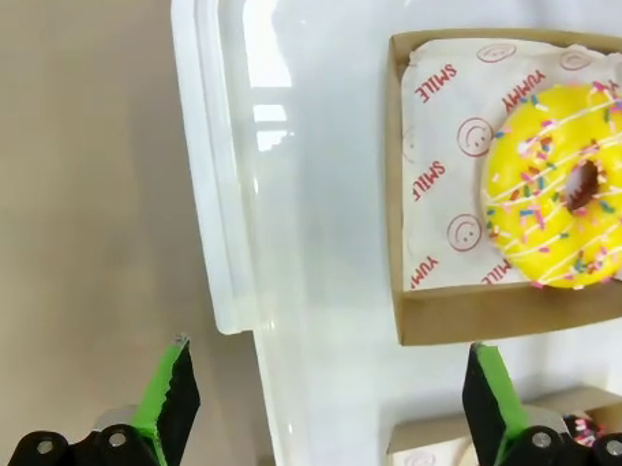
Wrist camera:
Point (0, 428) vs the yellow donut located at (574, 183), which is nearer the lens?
The yellow donut located at (574, 183)
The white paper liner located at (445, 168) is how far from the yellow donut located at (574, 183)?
5.6 cm
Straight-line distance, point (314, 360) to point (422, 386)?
5.3 cm
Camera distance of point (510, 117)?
18.6 cm
